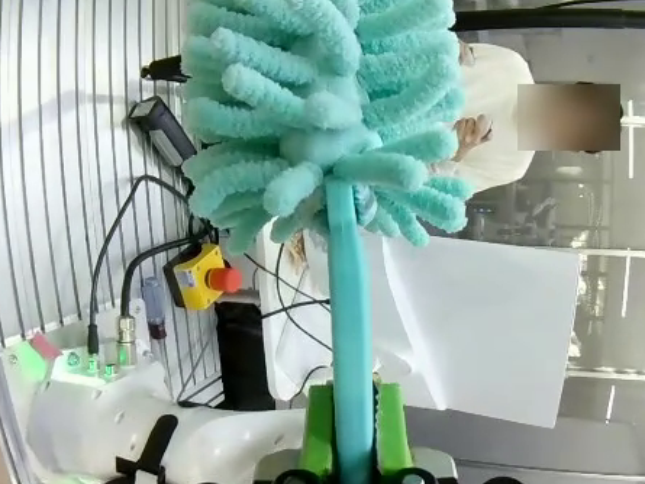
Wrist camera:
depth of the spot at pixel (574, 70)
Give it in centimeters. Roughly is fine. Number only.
223

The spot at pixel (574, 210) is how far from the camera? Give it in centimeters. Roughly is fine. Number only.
231

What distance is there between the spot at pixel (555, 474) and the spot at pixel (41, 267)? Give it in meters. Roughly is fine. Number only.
2.79

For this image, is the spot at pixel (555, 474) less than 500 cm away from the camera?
yep

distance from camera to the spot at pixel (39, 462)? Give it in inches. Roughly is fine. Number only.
20

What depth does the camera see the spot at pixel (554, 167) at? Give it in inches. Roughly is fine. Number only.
92

